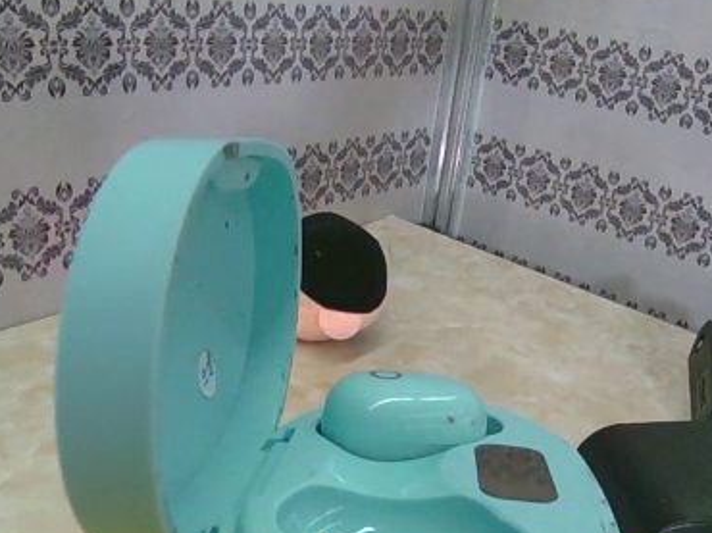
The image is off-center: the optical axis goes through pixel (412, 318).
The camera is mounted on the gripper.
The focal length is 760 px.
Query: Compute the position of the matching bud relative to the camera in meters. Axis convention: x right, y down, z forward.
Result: (-0.002, 0.011, 0.091)
